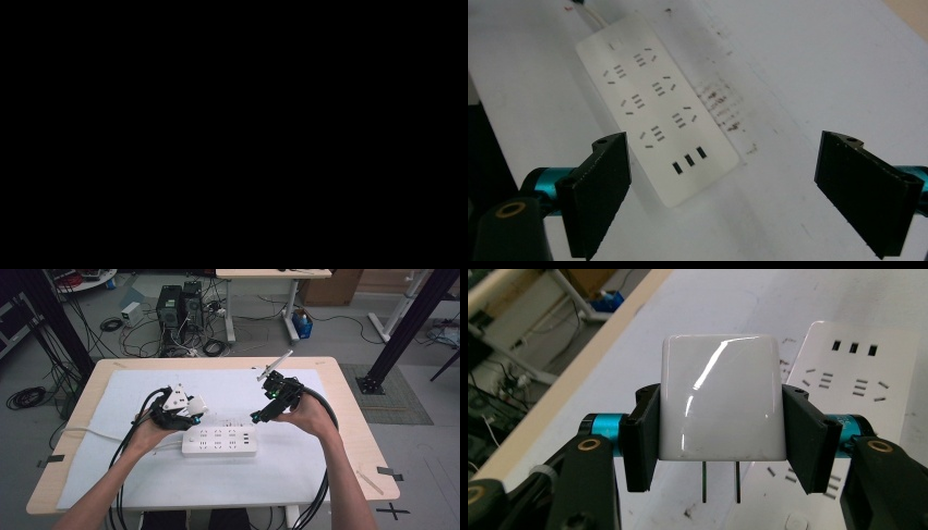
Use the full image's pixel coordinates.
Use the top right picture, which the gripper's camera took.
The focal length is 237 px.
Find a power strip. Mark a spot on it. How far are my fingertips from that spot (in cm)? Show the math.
Where the fingertips would meet: pixel (716, 144), depth ≈ 11.2 cm
Power strip: pixel (654, 109), depth ≈ 24.7 cm
Ahead = object depth − fingertip depth = 24.7 − 11.2 = 13.5 cm
Right of the fingertips ≈ -5.3 cm
Down from the fingertips ≈ -2.8 cm
Distance = √(ahead² + right² + down²) = √(13.5² + (-5.3)² + (-2.8)²) = 14.8 cm
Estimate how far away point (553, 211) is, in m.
0.070
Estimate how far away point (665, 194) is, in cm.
22.4
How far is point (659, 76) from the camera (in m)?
0.257
